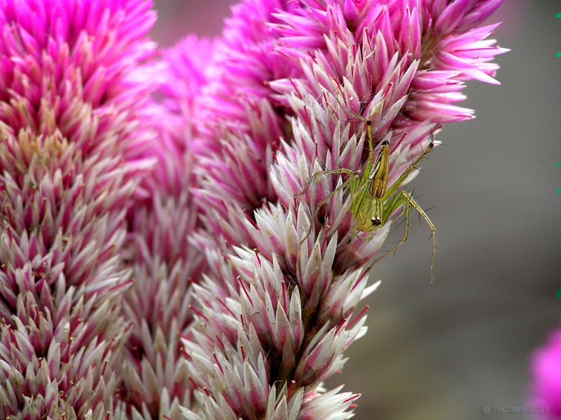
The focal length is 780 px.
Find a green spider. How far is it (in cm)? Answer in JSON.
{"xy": [378, 194], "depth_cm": 8.2}
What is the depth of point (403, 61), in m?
0.08
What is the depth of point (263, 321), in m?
0.08
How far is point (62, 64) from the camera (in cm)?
9.5
